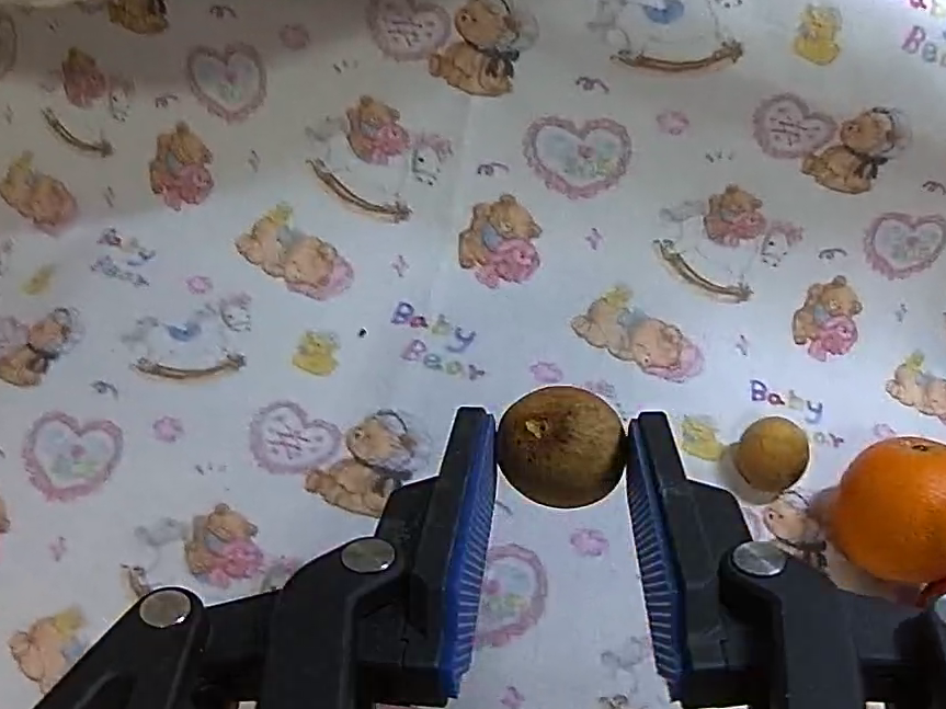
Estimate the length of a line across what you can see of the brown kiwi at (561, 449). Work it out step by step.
Actual span ~ 2.2 cm
Endpoints: (561, 386), (561, 507)
Apparent span = 507 - 386 = 121 px
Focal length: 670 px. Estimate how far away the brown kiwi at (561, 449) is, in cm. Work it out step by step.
Depth = focal length * actual span / apparent span = 670 * 2.2 / 121 = 12.2 cm
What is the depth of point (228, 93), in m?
0.221
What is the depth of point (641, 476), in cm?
10.3
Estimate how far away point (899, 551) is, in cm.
15.9
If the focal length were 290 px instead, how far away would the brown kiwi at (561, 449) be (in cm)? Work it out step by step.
Depth = focal length * actual span / apparent span = 290 * 2.2 / 121 = 5.3 cm
